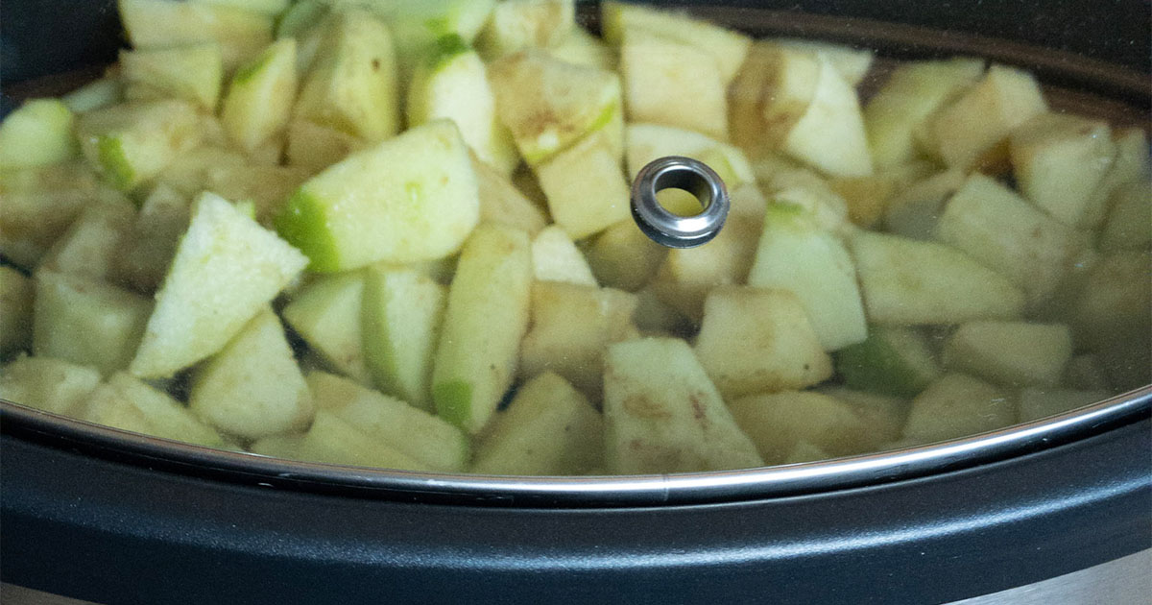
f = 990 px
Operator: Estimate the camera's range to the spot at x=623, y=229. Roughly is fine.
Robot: about 19 cm
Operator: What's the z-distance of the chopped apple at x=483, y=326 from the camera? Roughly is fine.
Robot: about 18 cm
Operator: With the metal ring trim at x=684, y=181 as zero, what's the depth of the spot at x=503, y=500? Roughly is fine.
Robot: about -3 cm
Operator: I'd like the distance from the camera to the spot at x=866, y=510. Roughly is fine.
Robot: about 16 cm
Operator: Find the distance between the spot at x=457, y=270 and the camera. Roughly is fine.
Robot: about 19 cm
